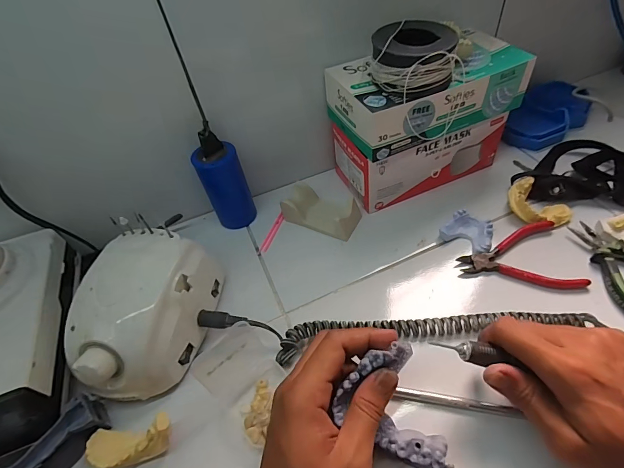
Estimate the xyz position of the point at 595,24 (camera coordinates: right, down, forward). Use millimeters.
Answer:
(407, -300, 471)

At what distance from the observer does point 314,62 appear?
20.31 inches

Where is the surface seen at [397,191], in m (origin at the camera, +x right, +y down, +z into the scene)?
(0.108, -0.054, 0.432)

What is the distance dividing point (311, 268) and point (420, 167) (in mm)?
217

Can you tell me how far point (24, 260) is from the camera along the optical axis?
0.36 metres

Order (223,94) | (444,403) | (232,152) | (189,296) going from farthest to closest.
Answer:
1. (223,94)
2. (232,152)
3. (189,296)
4. (444,403)

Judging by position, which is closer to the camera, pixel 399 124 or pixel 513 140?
pixel 399 124

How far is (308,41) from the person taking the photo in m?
0.51

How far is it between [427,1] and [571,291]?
40.8cm

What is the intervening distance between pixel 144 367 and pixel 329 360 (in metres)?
0.17

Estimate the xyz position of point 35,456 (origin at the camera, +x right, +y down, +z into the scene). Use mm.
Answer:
(-210, 170, 287)

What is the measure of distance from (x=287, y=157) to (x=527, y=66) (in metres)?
0.33

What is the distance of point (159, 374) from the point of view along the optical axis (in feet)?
1.04

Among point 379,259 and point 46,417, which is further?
point 379,259

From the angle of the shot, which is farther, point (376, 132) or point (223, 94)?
point (223, 94)

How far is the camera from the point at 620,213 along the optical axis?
38.6 cm

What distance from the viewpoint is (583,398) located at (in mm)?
212

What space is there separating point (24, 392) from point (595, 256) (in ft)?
1.73

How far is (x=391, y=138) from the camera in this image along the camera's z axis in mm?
361

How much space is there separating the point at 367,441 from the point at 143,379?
199 millimetres

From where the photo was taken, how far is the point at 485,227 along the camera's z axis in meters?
0.39

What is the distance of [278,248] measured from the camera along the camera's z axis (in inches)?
20.15

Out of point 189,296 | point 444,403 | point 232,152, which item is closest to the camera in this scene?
point 444,403
